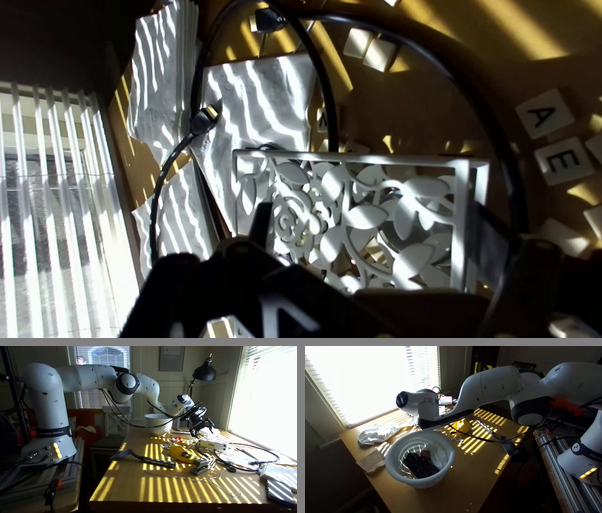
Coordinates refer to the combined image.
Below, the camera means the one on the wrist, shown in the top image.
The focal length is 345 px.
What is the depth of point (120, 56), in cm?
67.3
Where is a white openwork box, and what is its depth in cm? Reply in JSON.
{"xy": [367, 217], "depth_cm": 17.8}
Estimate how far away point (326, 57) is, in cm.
27.0
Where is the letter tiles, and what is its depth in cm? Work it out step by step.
Location: (564, 161)
Edges: (557, 142), (570, 180)
Size in pixels = √((570 − 557)² + (180 − 142)²) = 40 px
Real size ≈ 1.9 cm
Distance = focal length × real size / size in pixels = 345 × 1.9 / 40 = 16.4 cm
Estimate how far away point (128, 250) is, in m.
0.47
